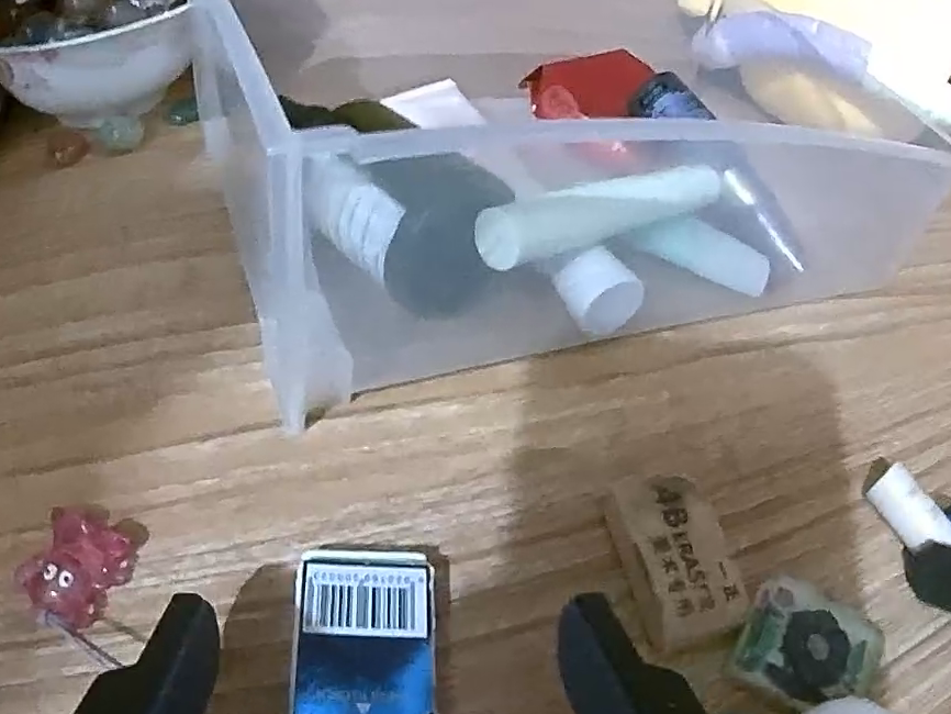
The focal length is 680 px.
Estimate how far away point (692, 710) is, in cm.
7.6
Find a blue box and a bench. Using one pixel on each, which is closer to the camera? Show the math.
Blue box: pixel (367, 682), depth ≈ 12.1 cm
Bench: pixel (608, 428), depth ≈ 17.0 cm
Depths: 12.1 < 17.0
Closer: blue box
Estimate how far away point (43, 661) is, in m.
0.123
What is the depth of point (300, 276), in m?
0.124
